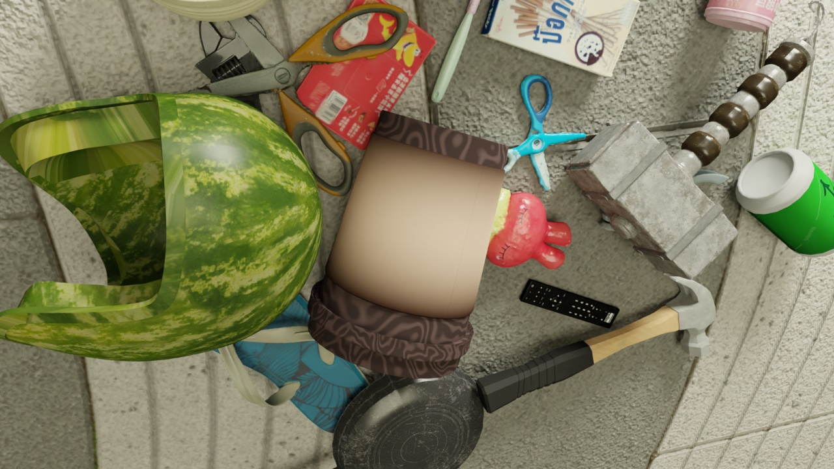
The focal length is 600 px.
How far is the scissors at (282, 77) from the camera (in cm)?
57.0
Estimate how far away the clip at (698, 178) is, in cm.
74.2
